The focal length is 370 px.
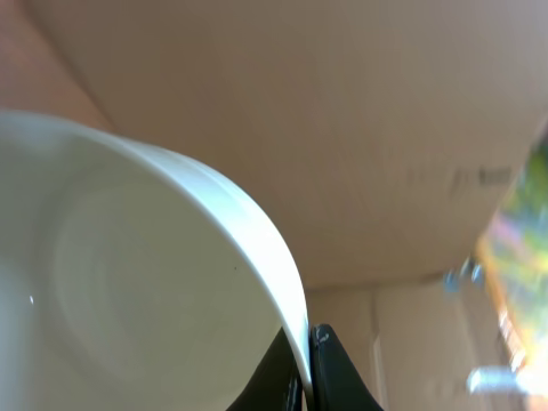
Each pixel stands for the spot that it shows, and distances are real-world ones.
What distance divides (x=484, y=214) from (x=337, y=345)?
3.241 feet

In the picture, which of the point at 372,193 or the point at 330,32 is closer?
the point at 330,32

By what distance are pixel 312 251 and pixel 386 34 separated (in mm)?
657

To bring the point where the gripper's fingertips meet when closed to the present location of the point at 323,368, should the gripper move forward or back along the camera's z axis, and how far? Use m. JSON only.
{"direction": "back", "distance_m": 0.028}

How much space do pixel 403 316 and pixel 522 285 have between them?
1.335ft

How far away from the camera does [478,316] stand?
1.026 metres

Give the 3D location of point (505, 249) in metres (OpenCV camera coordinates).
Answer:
(0.786, 0.150, 1.189)

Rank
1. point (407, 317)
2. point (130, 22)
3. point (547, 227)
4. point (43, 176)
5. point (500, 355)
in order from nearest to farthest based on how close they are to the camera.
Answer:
point (43, 176) → point (130, 22) → point (500, 355) → point (407, 317) → point (547, 227)

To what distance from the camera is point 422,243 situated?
1022 mm

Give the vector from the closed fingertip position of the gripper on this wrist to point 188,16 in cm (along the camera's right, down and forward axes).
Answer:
(-11.9, -28.4, 40.6)

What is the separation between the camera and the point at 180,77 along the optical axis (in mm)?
580

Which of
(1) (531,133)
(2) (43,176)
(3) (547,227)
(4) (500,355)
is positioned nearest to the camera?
(2) (43,176)

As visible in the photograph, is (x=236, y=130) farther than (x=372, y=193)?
No

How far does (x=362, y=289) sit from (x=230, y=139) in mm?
733

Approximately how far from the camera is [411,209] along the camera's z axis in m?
0.889

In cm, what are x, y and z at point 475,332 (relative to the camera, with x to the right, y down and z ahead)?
(57.5, 36.4, 100.4)

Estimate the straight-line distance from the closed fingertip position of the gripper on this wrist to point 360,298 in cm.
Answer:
114.3

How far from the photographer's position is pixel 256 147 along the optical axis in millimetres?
712

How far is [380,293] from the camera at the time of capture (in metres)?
1.161

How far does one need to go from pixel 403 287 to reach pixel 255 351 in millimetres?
1138

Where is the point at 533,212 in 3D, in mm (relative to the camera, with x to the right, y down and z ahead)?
(978, 28, 1305)

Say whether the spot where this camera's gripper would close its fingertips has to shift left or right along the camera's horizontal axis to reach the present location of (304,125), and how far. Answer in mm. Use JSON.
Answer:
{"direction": "right", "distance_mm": 48}

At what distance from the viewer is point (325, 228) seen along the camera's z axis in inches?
37.64

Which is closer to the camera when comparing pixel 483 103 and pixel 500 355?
pixel 483 103

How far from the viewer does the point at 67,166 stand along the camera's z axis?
0.107 metres

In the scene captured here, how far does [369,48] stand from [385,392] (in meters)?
0.879

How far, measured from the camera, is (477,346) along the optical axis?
97.9 centimetres
